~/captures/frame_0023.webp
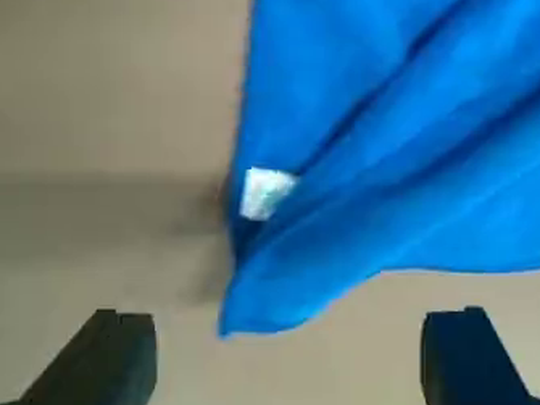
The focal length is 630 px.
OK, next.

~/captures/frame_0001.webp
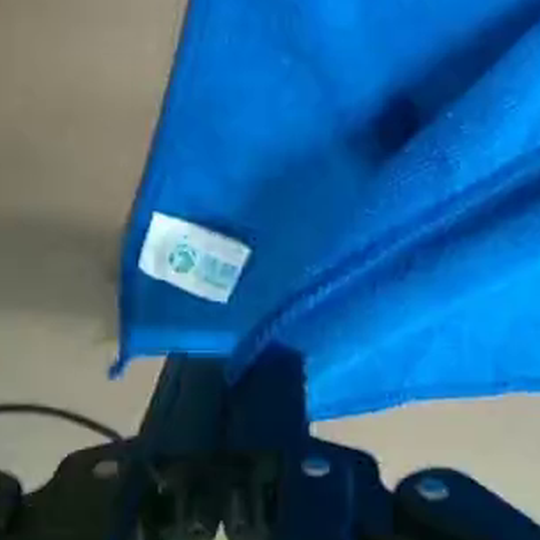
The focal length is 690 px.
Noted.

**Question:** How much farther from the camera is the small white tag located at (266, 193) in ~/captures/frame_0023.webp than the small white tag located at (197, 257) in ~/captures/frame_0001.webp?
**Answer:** 4cm

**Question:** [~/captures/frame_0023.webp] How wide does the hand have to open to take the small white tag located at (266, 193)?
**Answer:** 2cm

